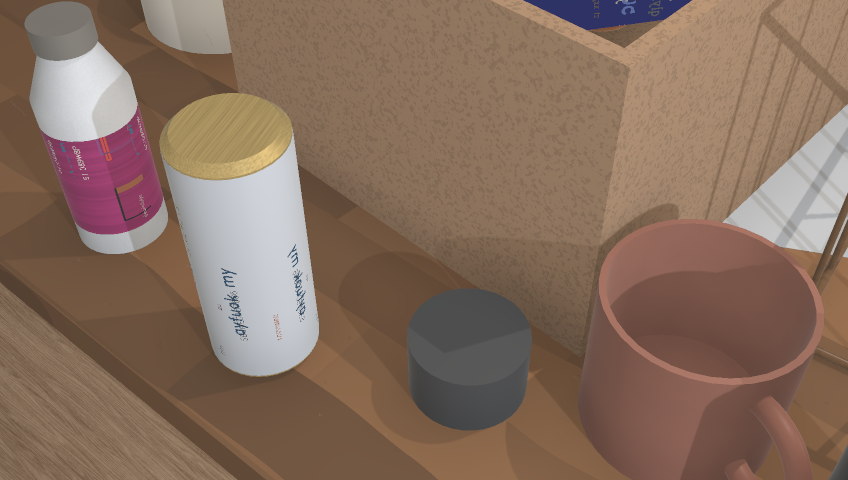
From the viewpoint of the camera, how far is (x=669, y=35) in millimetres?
360

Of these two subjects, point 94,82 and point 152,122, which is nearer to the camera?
point 94,82

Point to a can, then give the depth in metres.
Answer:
(244, 229), 0.386 metres

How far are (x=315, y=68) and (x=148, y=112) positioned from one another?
160 mm

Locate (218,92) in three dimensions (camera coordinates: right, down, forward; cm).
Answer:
(-13.4, -9.6, 62.1)

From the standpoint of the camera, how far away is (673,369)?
1.185ft

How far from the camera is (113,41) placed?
0.66 meters

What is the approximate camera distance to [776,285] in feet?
1.35

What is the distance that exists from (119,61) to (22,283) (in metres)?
0.20

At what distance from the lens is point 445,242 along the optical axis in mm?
499

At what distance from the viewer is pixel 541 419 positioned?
44.1 cm

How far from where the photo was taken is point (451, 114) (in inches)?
17.19

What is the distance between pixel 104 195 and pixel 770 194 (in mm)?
367

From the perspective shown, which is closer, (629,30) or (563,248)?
(563,248)

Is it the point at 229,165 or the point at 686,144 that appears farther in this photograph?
the point at 686,144

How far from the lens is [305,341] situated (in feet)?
1.49

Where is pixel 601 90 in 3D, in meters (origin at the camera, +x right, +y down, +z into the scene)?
(0.067, -0.057, 0.362)

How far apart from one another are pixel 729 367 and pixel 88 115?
0.33m
